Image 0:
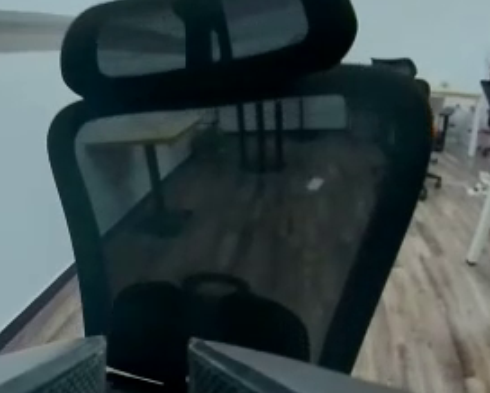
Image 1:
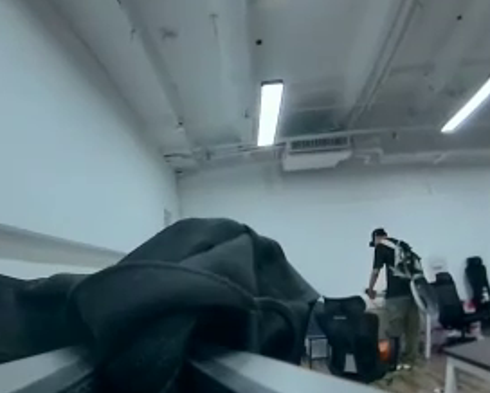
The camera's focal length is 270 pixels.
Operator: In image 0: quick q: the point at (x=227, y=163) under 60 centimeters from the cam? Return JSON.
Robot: {"result": true}
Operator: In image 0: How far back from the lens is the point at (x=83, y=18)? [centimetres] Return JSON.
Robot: {"result_cm": 28.7}
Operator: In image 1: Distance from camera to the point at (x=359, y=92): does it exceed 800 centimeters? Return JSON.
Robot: {"result": false}
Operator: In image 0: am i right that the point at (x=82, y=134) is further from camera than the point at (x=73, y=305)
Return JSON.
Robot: {"result": false}
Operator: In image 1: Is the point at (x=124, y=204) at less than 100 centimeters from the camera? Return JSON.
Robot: {"result": false}
